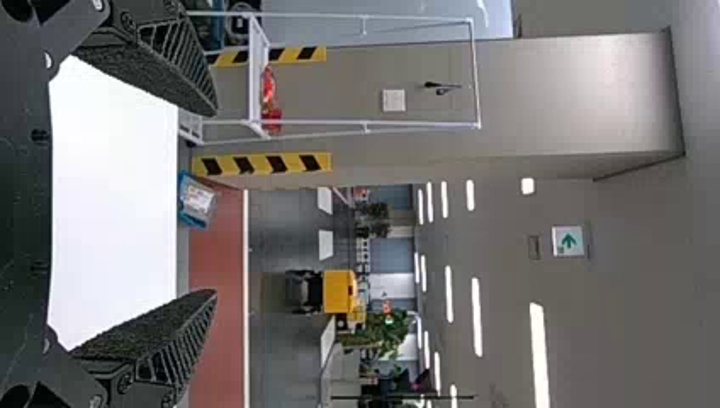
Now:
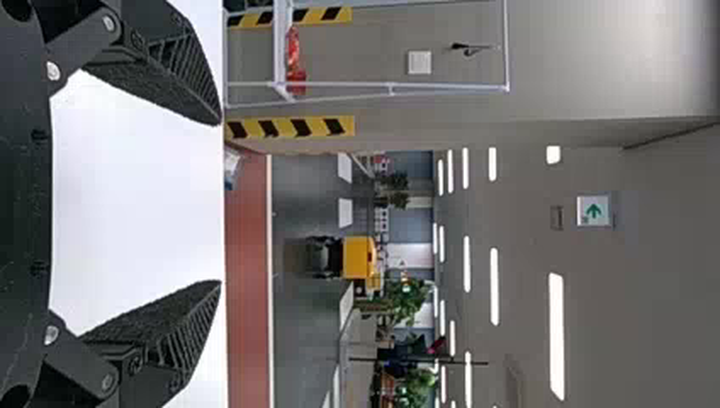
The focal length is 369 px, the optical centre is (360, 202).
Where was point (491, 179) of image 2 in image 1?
[470, 209]
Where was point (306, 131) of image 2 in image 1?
[282, 168]
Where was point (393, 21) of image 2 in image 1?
[367, 61]
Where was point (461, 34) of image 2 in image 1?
[433, 74]
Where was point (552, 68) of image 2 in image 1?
[521, 106]
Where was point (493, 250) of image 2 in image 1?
[474, 279]
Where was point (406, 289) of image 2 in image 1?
[389, 321]
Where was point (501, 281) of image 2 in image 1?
[483, 311]
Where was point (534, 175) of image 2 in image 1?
[510, 205]
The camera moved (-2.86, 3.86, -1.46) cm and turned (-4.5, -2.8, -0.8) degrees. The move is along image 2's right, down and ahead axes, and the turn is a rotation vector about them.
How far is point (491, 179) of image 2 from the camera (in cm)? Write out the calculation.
Same point in image 1: (470, 209)
Lens distortion: small
With the camera's turn undone = (470, 209) rotated by (4.5, 2.8, 0.8) degrees = (490, 182)
Parallax in y = 182 - 179 = 3 px, too small to triangulate
Depth ≈ 646.6 cm
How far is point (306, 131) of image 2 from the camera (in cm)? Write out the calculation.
Same point in image 1: (282, 168)
Lens distortion: small
With the camera's turn undone = (282, 168) rotated by (4.5, 2.8, 0.8) degrees = (301, 138)
Parallax in y = 138 - 131 = 7 px, too small to triangulate
Depth ≈ 209.1 cm
